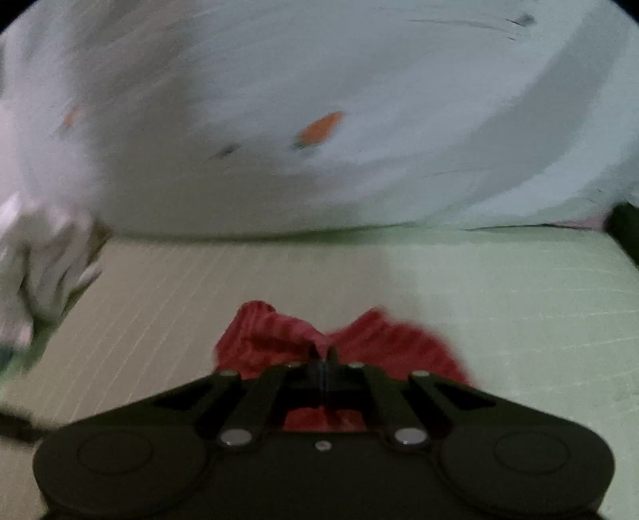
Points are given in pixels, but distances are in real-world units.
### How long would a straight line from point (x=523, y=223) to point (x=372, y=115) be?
30.1 centimeters

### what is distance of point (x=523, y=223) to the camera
40.1 centimeters

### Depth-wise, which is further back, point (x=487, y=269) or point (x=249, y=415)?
point (x=487, y=269)

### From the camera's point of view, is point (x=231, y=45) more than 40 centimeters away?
no

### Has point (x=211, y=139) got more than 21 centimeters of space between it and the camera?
yes

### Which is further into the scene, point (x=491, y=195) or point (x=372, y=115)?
point (x=491, y=195)

